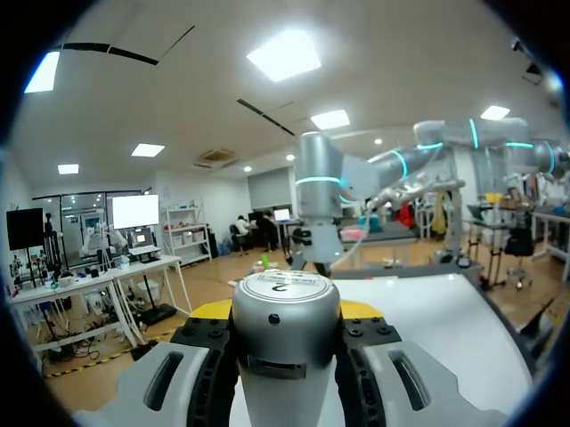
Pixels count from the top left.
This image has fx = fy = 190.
Q: which is nearer, the point at <260, 209> or the point at <146, 143>
A. the point at <146, 143>
B. the point at <260, 209>
A: A. the point at <146, 143>
Q: distance from camera to the point at <234, 261>?
A. 8.96 m
B. 4.47 m
C. 17.93 m
D. 35.88 m
A: B. 4.47 m
Q: Calculate the distance from the point at <166, 143> to the point at <401, 310>.
A. 7.54 m
B. 3.88 m
C. 2.00 m
A: B. 3.88 m
Q: Please give distance of the point at <146, 143> from the point at <260, 209>.
A. 4.17 m
B. 8.26 m
C. 16.36 m
D. 32.40 m
A: A. 4.17 m
